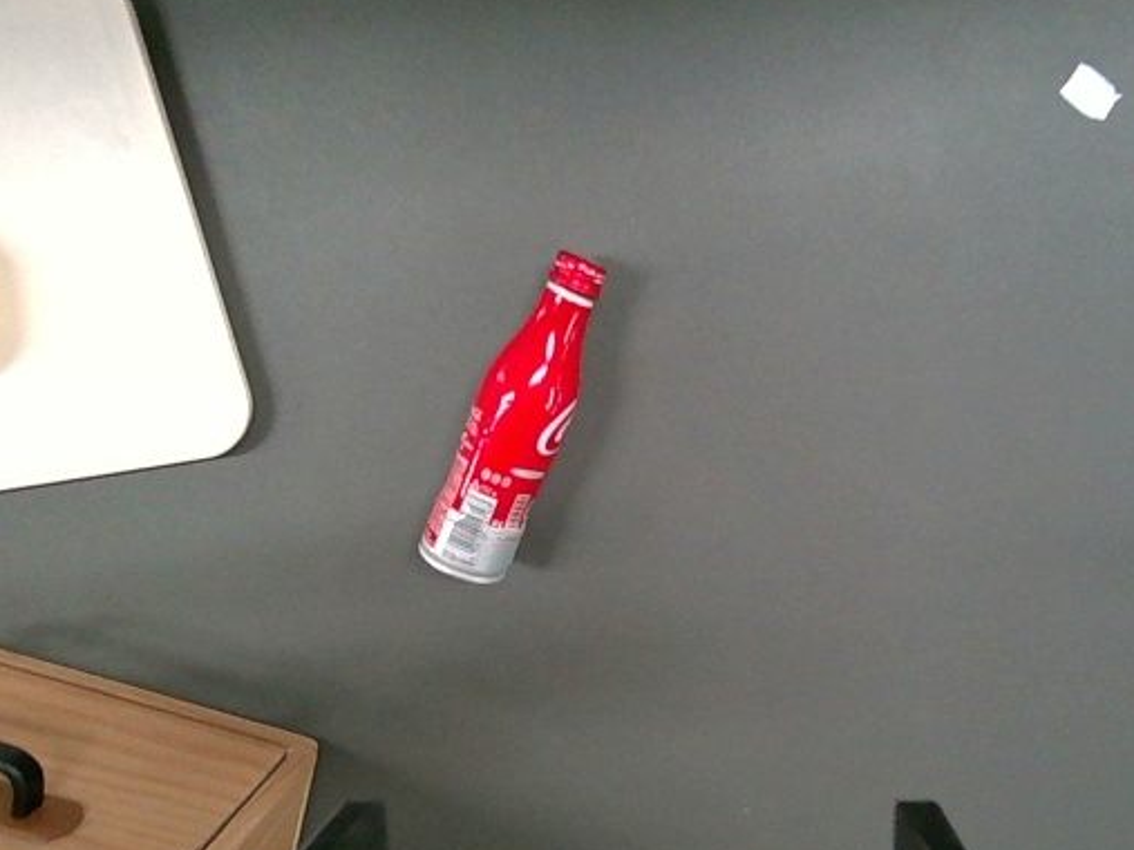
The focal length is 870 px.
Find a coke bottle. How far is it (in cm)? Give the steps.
Location: (524, 408)
Opposite edges: (454, 573), (586, 260)
Span in the image = sqrt((586 - 454)**2 + (573 - 260)**2) = 340 px
Real span ~ 18.4 cm
Distance = focal length * real span / span in the image = 870 * 18.4 / 340 = 47.1 cm
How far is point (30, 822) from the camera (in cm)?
43.1
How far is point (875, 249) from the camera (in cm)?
47.6
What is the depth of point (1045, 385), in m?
0.496
